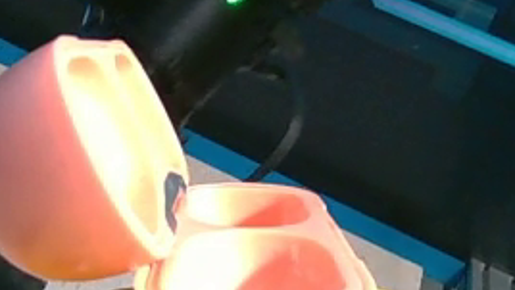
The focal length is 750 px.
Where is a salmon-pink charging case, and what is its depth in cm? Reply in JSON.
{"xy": [70, 154], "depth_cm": 6.0}
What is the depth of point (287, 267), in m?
0.07
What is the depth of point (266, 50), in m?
0.30
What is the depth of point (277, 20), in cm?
29.2
